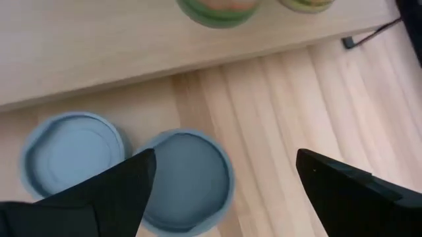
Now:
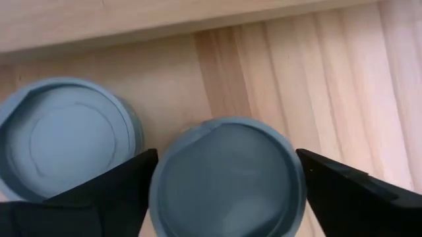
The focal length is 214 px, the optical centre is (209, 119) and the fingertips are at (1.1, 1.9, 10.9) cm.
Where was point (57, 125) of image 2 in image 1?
[68, 144]
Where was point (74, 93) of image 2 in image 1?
[81, 122]
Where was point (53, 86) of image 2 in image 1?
[67, 117]
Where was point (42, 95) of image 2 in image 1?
[60, 123]
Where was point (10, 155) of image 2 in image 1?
[35, 166]
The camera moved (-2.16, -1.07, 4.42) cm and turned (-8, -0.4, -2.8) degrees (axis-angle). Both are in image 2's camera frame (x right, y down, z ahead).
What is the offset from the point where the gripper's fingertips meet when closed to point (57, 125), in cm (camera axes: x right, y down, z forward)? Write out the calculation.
Same point in image 1: (68, 144)
Lens distortion: small
Corrected for the turn = (68, 144) rotated by (8, 0.4, 2.8) degrees = (70, 107)
Disparity in y = 107 − 125 = -18 px
Pixels from centre = 107 − 119 = -12 px
Depth = (focal length × move down − pixels from centre × move ahead) / disparity = (214 × (-1.07) − (-12) × 4.42) / (-18) = (-228.98 − (-53.04)) / (-18) = -175.94 / (-18) = 9.8 cm
Right of the camera = (x − centre x) × depth / focal length = (57 − 209) × 9.8 / 214 = -7.0 cm
Down from the camera = (y − centre y) × depth / focal length = (125 − 119) × 9.8 / 214 = 0.3 cm
From the fingertips = (right, down, depth) − fingertips = (-7.0, 0.3, 9.8) − (1.1, 1.9, 10.9) = (-8.1, -1.6, -1.1) cm
Would closing now pinch that exact spot? no
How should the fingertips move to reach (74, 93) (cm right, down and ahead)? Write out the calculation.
Same point in image 1: (81, 122)
Lens distortion: small
Corrected for the turn = (81, 122) rotated by (8, 0.4, 2.8) degrees = (83, 86)
Disparity in x = 83 − 74 = 9 px, too small to triangulate
Estimated depth ≈ 10.4 cm
Right of the camera = (x − centre x) × depth / focal length = (74 − 209) × 10.4 / 214 = -6.6 cm
Down from the camera = (y − centre y) × depth / focal length = (93 − 119) × 10.4 / 214 = -1.3 cm
From the fingertips = (right, down, depth) − fingertips = (-6.6, -1.3, 10.4) − (1.1, 1.9, 10.9) = (-7.7, -3.2, -0.5) cm
Would closing now pinch that exact spot? no
